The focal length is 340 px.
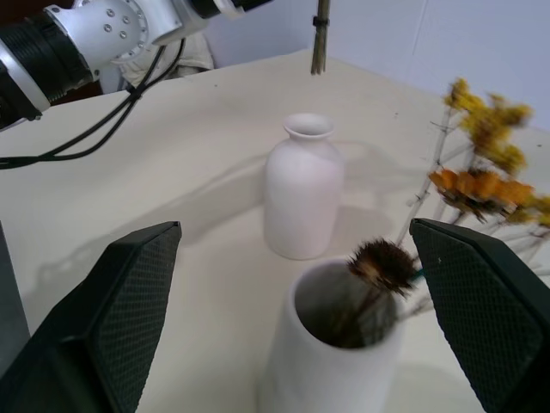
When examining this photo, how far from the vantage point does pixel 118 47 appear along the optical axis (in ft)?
0.81

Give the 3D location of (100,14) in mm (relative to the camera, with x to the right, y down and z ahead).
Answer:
(-117, -132, 230)

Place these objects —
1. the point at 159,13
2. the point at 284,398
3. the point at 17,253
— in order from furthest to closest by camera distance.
1. the point at 17,253
2. the point at 159,13
3. the point at 284,398

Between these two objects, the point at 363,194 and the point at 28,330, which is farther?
the point at 363,194

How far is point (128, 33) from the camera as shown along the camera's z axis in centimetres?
24.5

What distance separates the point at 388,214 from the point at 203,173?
9.61 inches

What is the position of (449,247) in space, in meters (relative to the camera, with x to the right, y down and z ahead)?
(0.045, 0.010, 0.083)

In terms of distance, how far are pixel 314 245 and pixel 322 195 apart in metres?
0.06

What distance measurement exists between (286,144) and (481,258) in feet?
0.76

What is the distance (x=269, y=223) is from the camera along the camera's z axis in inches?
13.36

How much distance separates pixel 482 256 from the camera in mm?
72

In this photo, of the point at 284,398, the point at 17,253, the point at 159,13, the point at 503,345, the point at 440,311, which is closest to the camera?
the point at 503,345

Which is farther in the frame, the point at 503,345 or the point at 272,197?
the point at 272,197

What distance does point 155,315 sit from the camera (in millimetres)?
80

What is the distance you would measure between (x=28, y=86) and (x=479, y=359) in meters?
0.27

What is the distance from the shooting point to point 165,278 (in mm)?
89

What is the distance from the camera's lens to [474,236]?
0.08 metres

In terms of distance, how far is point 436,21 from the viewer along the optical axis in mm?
676

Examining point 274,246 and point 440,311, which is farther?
point 274,246

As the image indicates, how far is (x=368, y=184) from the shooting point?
43.9 centimetres

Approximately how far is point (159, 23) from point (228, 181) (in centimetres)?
22.5

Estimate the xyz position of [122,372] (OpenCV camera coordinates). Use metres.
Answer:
(-0.028, 0.032, 0.064)

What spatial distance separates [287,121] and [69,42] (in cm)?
16.8
